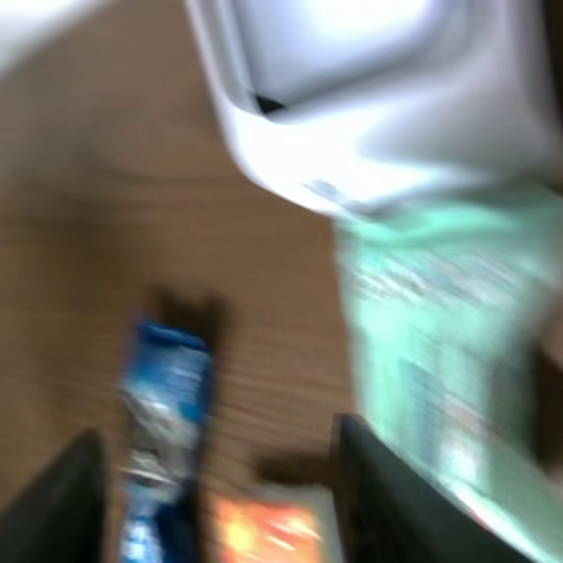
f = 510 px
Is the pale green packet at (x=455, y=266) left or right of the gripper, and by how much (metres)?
0.077 metres to the right
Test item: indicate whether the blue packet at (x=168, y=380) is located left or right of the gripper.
Left
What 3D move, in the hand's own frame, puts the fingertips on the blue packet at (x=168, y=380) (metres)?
0.020 metres to the left, 0.078 metres down, 0.135 metres forward
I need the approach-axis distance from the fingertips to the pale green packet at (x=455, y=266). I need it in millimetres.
About 74 millimetres
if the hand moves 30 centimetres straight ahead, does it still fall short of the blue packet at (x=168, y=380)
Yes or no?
No
